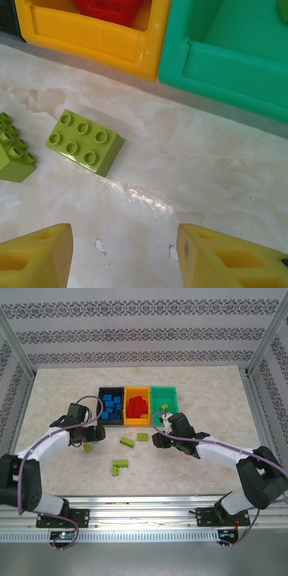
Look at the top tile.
In this wrist-cam shot, is the legos located at (84, 142) on the left or the right side of the fingers?
left

Please give the horizontal and the vertical move that line up the jaws with the containers located at (243, 66). Answer in centimeters. Roughly is fine.
6 right / 6 up

In this picture, how far from the camera is the containers located at (243, 66)? Answer in centimeters. Roughly is fine. Digits only.
12

would 11 centimetres of forward travel leave the gripper short of the legos located at (84, 142)
No.

